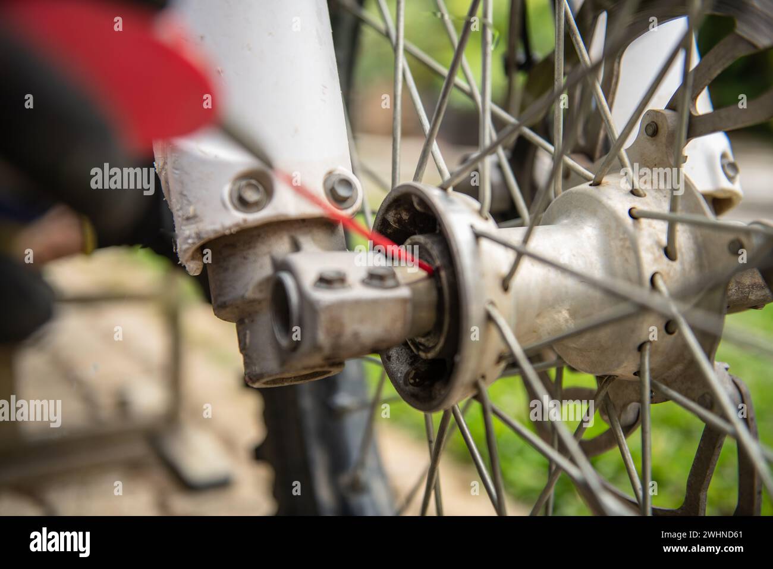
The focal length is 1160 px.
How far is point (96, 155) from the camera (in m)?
0.405
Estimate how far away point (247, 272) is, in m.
0.534
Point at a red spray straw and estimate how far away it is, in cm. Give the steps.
Position in the image: (352, 223)
Endpoints: (273, 172), (433, 272)
Span in pixels = √((433 − 273)² + (272 − 172)²) = 189 px
Real span ≈ 8.7 cm
Depth = focal length × real span ÷ span in pixels = 1160 × 8.7 ÷ 189 = 53.4 cm
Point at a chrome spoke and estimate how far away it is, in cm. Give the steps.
Position in the image: (557, 424)
Endpoints: (489, 303), (610, 511)
Span in pixels = √((610 − 489)² + (511 − 303)²) = 241 px
Real span ≈ 10.2 cm
Depth = focal length × real span ÷ span in pixels = 1160 × 10.2 ÷ 241 = 49.1 cm
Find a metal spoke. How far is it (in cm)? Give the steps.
Position in the image: (618, 288)
Endpoints: (472, 230), (769, 348)
Span in pixels = √((769 − 472)² + (348 − 230)²) = 320 px
Real span ≈ 13.3 cm
Depth = focal length × real span ÷ span in pixels = 1160 × 13.3 ÷ 320 = 48.2 cm
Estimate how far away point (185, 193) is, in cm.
52.9
